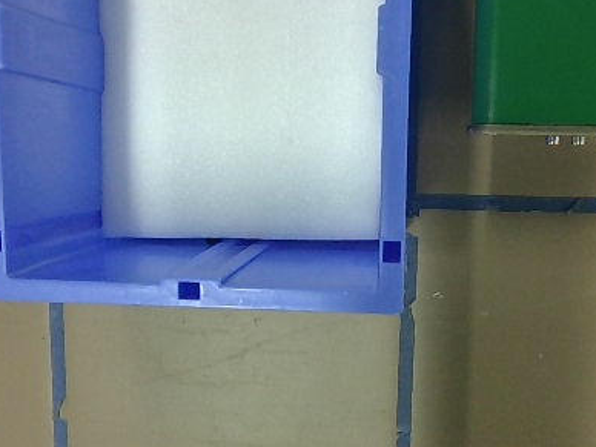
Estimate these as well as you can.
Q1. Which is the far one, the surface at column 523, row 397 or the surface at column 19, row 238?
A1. surface at column 523, row 397

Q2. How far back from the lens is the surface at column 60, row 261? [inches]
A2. 15.5

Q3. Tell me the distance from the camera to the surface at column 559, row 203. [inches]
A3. 17.5

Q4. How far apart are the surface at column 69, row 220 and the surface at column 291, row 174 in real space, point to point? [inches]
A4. 5.1

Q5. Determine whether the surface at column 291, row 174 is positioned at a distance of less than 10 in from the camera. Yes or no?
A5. no

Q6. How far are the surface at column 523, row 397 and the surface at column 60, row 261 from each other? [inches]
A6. 11.9

